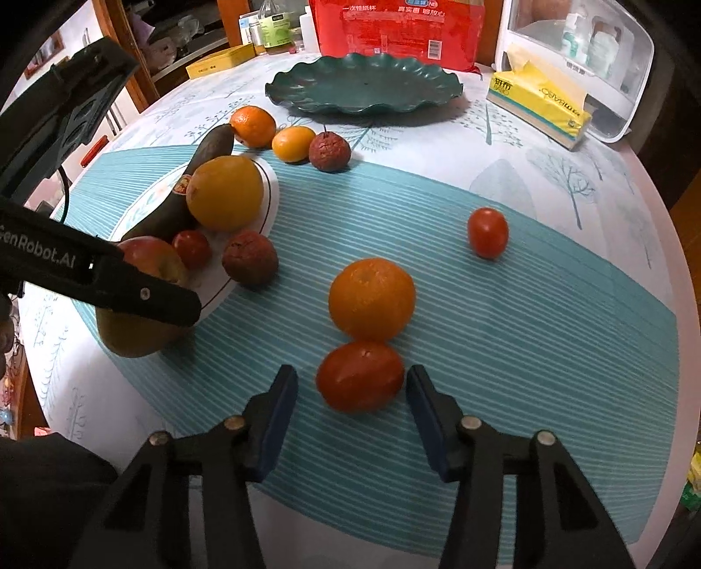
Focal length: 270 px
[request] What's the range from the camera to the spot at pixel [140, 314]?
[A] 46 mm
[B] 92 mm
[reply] B
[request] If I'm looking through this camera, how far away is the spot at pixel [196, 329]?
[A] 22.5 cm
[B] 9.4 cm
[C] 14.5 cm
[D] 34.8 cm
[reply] C
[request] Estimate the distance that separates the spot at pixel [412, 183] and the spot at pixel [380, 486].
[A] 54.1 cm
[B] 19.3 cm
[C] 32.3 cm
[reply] B
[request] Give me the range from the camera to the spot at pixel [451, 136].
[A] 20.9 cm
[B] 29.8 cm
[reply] A
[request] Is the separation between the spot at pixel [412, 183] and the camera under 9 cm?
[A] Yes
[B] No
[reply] B
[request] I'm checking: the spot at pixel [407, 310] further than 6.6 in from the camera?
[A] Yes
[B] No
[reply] B
